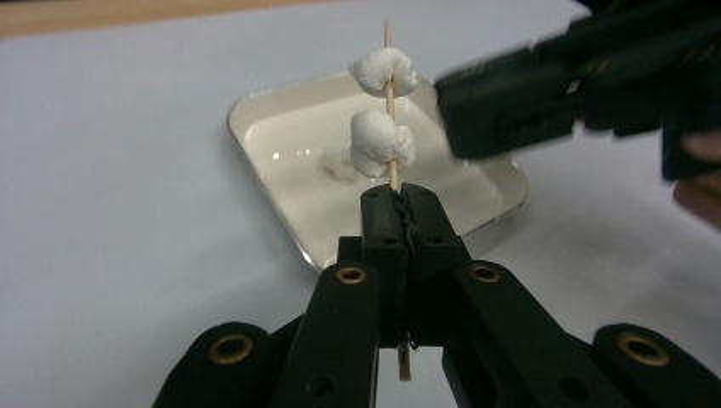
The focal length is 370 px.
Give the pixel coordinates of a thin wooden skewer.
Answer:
[390,94]

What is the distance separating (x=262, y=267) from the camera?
0.187 meters

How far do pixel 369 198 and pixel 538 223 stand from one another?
0.567ft

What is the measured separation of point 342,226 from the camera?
8.18 inches

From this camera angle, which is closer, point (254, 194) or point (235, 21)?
point (254, 194)

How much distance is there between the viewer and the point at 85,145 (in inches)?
8.57

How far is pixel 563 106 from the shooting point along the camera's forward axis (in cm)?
11.2

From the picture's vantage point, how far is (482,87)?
0.121 m

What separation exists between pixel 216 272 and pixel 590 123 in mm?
168

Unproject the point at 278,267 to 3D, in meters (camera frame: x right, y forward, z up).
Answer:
(-0.042, 0.188, -0.032)

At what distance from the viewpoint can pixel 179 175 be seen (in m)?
0.214

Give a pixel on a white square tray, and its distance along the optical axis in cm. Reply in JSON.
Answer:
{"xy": [281, 128], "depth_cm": 24.8}

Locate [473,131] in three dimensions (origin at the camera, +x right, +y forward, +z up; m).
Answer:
(0.038, 0.123, 0.024)

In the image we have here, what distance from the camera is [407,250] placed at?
7.9 centimetres

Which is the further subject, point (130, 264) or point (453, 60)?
point (453, 60)

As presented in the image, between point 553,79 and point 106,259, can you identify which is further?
point 106,259

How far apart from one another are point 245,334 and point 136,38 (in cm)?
31.8

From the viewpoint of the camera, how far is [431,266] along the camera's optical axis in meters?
0.077

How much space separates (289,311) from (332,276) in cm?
11.3
